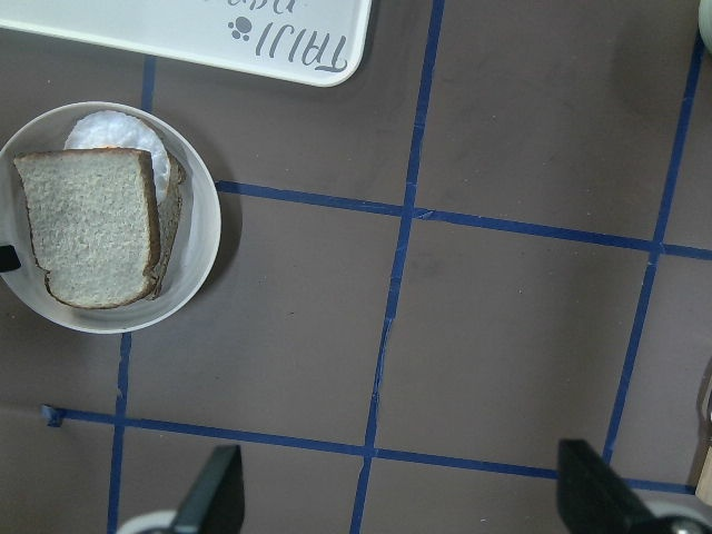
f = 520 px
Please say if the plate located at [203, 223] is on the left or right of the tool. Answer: Left
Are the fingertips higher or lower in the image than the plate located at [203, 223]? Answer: Lower
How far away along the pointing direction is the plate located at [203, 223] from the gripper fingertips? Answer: 12 inches
